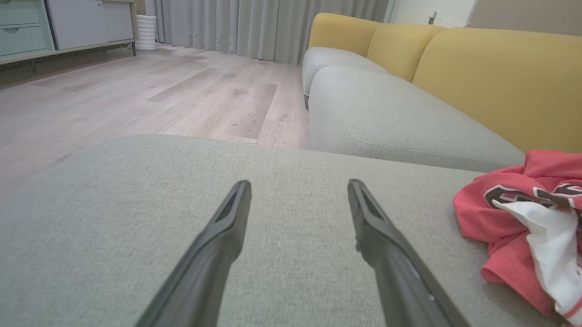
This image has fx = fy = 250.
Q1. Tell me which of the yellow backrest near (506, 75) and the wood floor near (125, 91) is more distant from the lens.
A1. The wood floor.

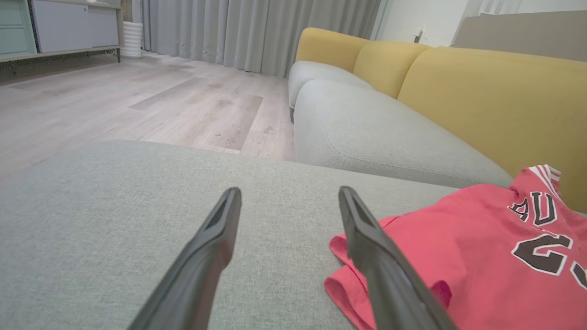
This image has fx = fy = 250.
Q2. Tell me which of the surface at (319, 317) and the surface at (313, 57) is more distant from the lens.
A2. The surface at (313, 57).

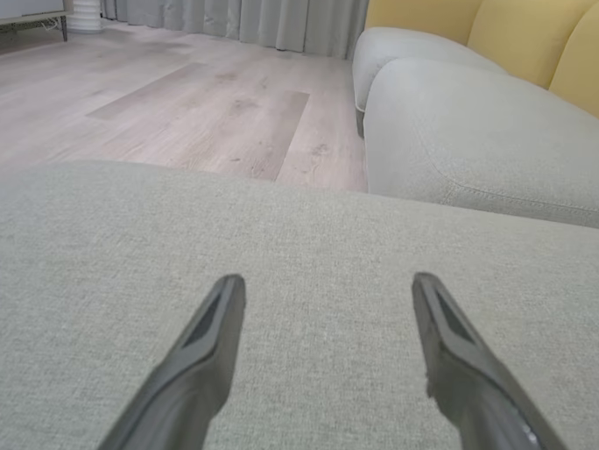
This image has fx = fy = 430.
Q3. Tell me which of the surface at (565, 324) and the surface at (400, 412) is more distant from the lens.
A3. The surface at (565, 324).

